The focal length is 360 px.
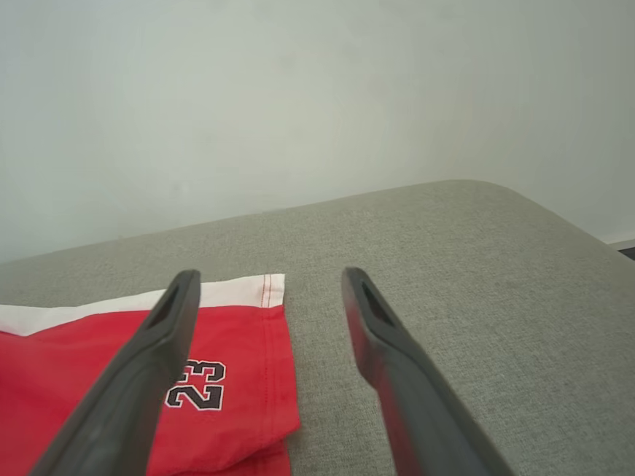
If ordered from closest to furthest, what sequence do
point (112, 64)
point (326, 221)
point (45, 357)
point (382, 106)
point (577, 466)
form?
point (577, 466)
point (45, 357)
point (326, 221)
point (112, 64)
point (382, 106)

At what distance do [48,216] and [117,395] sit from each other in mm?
647

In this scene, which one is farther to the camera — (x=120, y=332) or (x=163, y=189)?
(x=163, y=189)

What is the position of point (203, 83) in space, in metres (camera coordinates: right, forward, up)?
(-0.166, 0.509, 0.226)

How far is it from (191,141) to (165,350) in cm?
52.5

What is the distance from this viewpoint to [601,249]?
0.336 metres

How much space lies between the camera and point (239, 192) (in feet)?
1.959

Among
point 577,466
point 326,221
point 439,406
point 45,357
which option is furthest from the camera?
point 326,221

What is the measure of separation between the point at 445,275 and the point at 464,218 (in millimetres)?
113

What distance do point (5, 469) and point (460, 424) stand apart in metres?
0.207

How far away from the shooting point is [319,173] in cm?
60.6

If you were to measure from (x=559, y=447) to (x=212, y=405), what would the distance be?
180mm

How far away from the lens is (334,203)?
0.460 metres

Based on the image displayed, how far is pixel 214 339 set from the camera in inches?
9.32

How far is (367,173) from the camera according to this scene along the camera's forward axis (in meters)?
0.621

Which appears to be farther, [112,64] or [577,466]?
[112,64]

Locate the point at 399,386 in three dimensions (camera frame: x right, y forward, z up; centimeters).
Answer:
(1.6, 7.2, -2.9)

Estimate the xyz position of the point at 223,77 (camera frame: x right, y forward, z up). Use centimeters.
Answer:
(-13.6, 51.0, 23.4)

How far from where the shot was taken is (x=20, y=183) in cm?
52.4

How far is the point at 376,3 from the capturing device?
0.503 metres

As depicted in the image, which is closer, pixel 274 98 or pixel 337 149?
pixel 274 98

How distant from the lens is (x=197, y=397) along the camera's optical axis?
0.196 metres

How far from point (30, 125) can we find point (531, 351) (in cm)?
66.0
